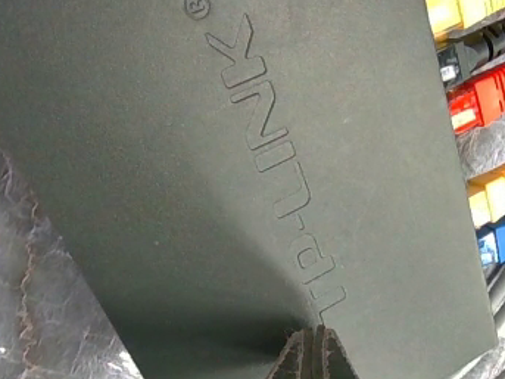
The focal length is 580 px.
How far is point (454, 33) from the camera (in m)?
0.161
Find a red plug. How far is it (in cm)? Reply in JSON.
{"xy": [479, 102], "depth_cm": 16.4}
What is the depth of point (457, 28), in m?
0.157
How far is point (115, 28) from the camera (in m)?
0.110
